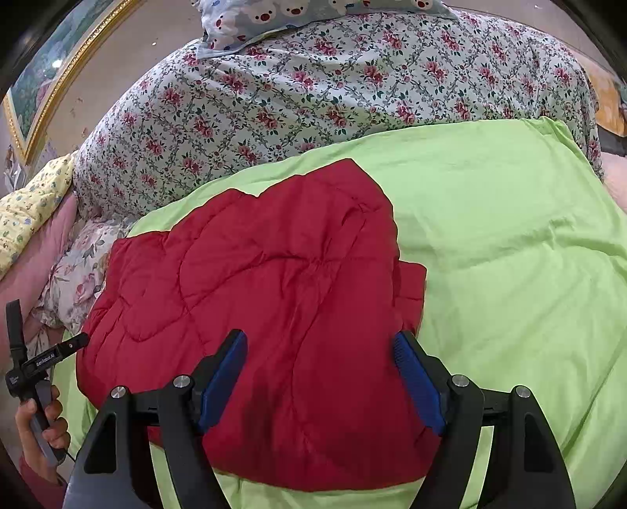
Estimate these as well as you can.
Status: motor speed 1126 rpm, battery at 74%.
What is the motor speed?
The motor speed is 1126 rpm.

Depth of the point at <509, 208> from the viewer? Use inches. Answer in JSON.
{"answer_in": 9.7}

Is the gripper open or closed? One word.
Open

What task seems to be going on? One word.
Folding

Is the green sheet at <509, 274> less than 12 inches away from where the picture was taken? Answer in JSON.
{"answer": true}

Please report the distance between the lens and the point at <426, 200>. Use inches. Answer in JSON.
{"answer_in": 12.1}

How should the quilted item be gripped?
Pinch an edge gently

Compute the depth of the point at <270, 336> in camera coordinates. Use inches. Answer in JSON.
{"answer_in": 6.3}

